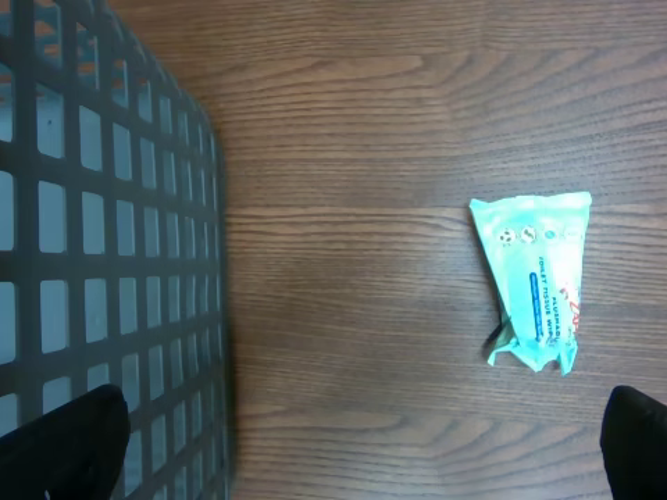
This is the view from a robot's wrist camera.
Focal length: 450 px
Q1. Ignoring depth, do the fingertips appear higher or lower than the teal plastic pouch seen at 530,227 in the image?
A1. lower

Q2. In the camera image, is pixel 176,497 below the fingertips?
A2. yep

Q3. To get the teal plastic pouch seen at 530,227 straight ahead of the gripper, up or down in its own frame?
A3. down

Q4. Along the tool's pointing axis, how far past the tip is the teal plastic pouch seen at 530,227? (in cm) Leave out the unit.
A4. 23.1

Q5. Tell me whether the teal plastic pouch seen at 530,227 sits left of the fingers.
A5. nope

